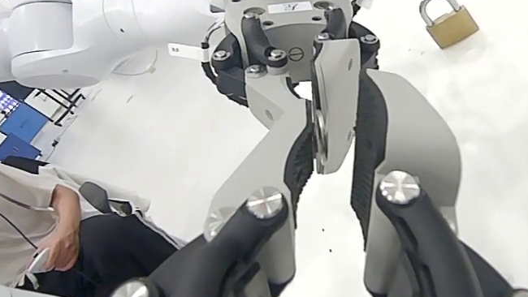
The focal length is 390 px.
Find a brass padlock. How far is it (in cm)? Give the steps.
Pixel: (452, 28)
Opposite edges: (427, 28), (463, 7)
Span in pixels = √((463 - 427)² + (28 - 7)²) = 42 px
True span ≈ 4.1 cm
Distance = focal length · true span / span in pixels = 390 · 4.1 / 42 = 38.1 cm
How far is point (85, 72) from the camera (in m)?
0.420
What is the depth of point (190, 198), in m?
2.381
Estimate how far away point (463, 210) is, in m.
0.289
